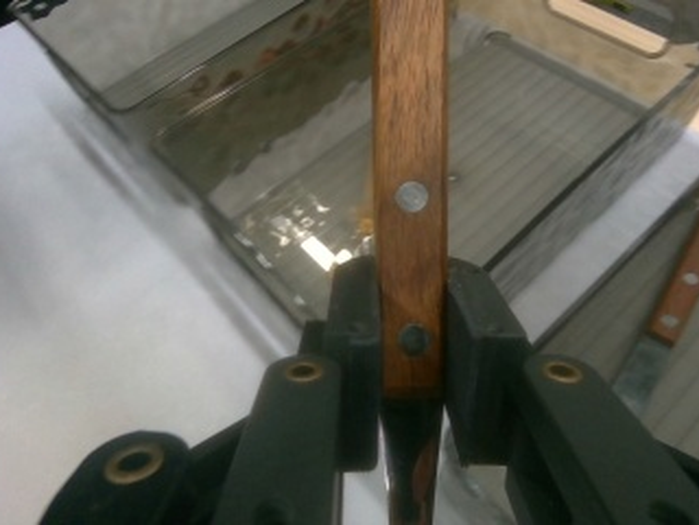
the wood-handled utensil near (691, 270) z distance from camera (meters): 0.22
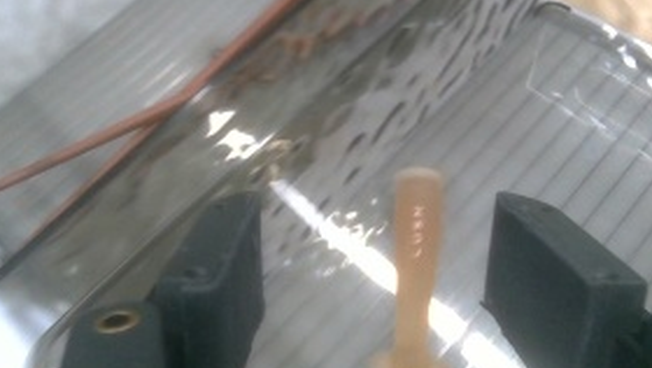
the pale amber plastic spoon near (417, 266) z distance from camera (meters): 0.18
